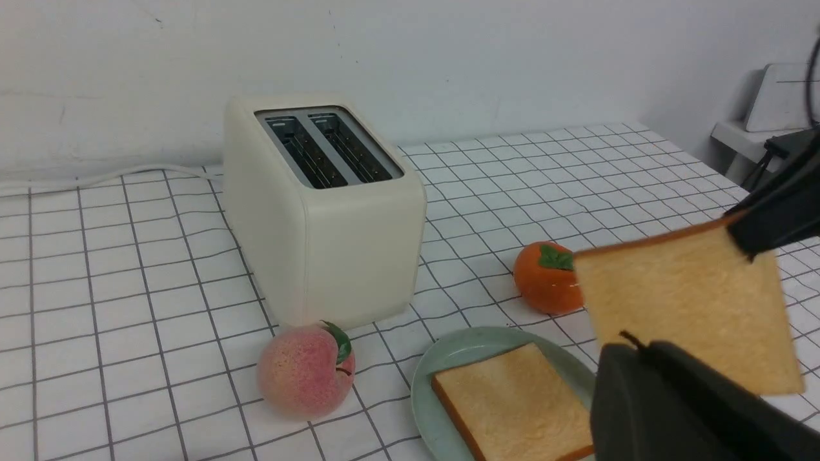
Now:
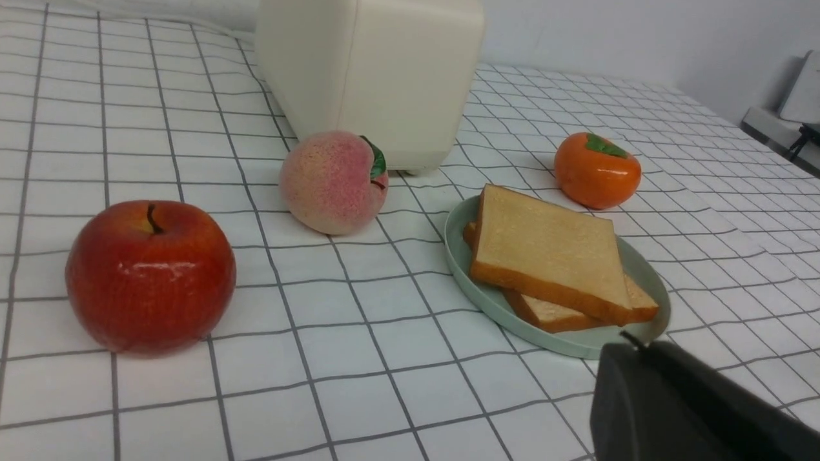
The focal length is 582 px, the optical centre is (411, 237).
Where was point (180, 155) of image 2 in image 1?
[167, 350]
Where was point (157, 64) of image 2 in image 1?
[137, 237]
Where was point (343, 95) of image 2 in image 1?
[303, 294]
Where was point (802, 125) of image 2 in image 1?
[766, 141]
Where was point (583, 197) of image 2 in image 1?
[543, 306]
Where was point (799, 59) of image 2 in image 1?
[759, 72]
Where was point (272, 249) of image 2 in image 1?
[256, 448]
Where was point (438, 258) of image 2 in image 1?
[407, 418]
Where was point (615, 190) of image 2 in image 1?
[569, 305]
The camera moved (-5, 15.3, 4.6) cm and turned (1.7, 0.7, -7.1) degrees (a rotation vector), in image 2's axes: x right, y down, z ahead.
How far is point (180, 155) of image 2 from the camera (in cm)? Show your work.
Match in image 1: (167, 350)
Lens distortion: small
Corrected for the turn = (167, 350) rotated by (-1.7, -0.7, 7.1) degrees = (144, 337)
Shift in y = 337 - 155 = 182 px
Pixels from centre = 337 - 237 = 100 px
Depth = (focal length × move down - pixels from centre × move ahead) / shift = (582 × 15.3 - 100 × 4.6) / 182 = (8904.6 - 460) / 182 = 8444.6 / 182 = 46.4 cm
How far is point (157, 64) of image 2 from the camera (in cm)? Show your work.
Match in image 1: (137, 237)
Lens distortion: small
Corrected for the turn = (137, 237) rotated by (-1.7, -0.7, 7.1) degrees = (129, 220)
Shift in y = 220 - 64 = 156 px
Pixels from centre = 220 - 237 = -17 px
Depth = (focal length × move down - pixels from centre × move ahead) / shift = (582 × 15.3 - (-17) × 4.6) / 156 = (8904.6 - (-78.2)) / 156 = 8982.8 / 156 = 57.6 cm
